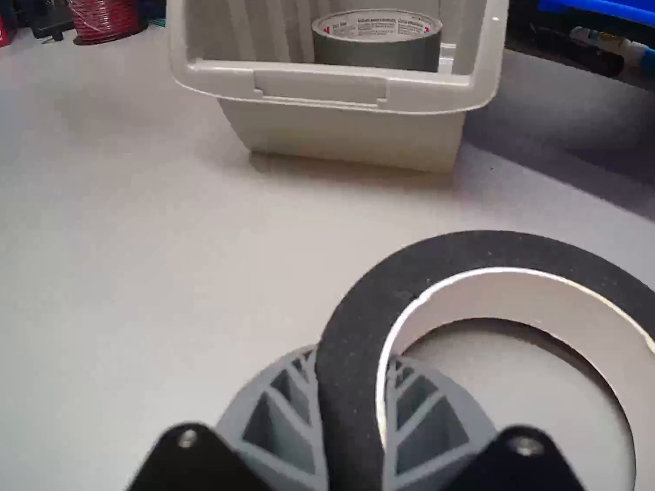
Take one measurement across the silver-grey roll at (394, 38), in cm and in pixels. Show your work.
True span: about 8.3 cm
Edge pixels: (312, 33), (439, 42)
Span in pixels = sqrt((439 - 312)^2 + (42 - 33)^2) = 127 px
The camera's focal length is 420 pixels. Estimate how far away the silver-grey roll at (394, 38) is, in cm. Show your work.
Depth = focal length * true span / span in pixels = 420 * 8.3 / 127 = 27.4 cm
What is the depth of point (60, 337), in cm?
15.5
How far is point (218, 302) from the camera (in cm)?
16.7
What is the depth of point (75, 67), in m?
0.42
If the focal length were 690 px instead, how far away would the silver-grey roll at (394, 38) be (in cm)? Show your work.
Depth = focal length * true span / span in pixels = 690 * 8.3 / 127 = 45.1 cm
